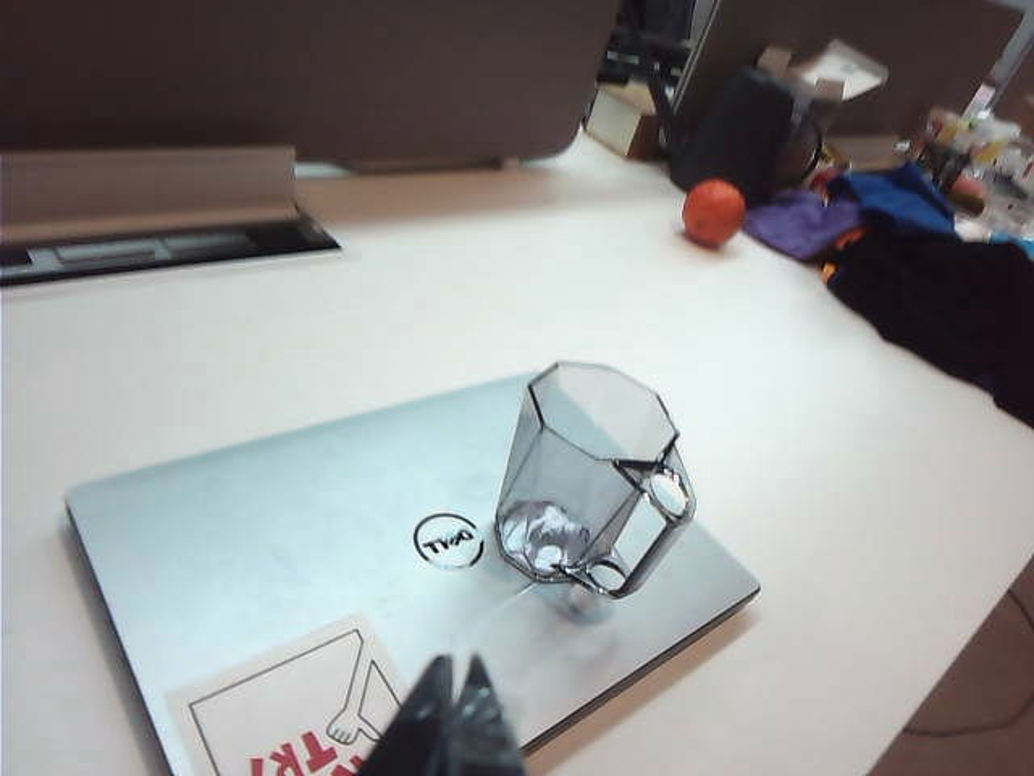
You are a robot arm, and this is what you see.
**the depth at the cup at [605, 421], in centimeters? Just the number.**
40.1

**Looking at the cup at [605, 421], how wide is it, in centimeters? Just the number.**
9.9

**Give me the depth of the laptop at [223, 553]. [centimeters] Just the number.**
36.6

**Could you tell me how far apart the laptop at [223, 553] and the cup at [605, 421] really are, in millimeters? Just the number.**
207

